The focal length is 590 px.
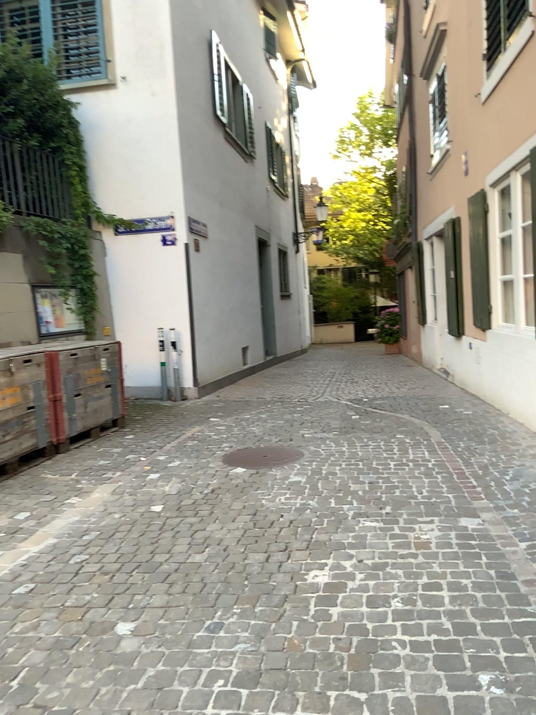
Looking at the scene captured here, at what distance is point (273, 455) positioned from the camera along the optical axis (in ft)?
15.8

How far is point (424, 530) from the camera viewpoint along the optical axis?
3.00 meters

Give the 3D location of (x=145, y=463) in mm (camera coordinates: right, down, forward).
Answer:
(-992, 930, 4848)

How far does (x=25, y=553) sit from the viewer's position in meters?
3.23

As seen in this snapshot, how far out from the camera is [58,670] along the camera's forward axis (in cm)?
212

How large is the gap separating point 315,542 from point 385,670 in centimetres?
110

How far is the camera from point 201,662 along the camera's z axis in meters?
2.07

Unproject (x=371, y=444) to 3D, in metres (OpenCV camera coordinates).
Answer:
(0.87, 0.79, 4.95)

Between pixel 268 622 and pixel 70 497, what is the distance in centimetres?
228

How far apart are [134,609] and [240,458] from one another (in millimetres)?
2304

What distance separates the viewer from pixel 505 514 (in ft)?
10.3

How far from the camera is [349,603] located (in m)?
2.36

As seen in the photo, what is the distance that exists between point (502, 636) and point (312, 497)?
1.75m

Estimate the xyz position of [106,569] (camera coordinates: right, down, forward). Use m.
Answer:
(-0.79, 1.08, 2.91)

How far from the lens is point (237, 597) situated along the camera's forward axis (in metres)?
2.50

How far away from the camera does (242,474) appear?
14.3 feet
